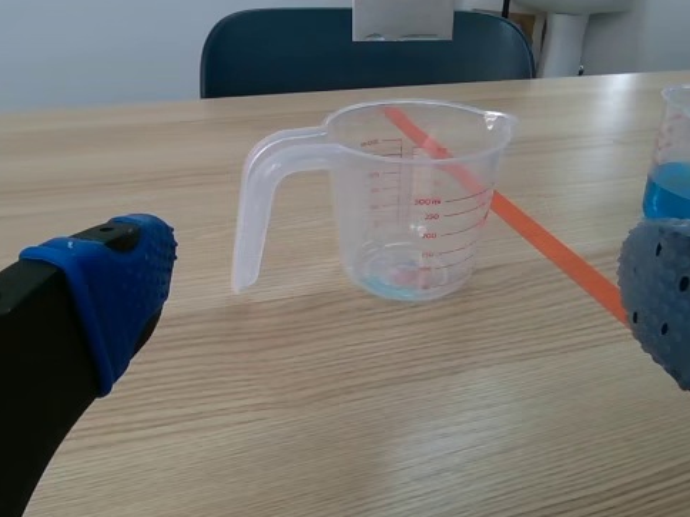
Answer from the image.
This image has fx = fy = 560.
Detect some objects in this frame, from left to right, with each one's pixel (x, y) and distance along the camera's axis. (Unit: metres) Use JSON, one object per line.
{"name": "dark blue chair", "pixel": [271, 50], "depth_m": 0.704}
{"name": "clear plastic measuring cup", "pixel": [414, 183], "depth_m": 0.248}
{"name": "orange tape strip", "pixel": [585, 275], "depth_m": 0.327}

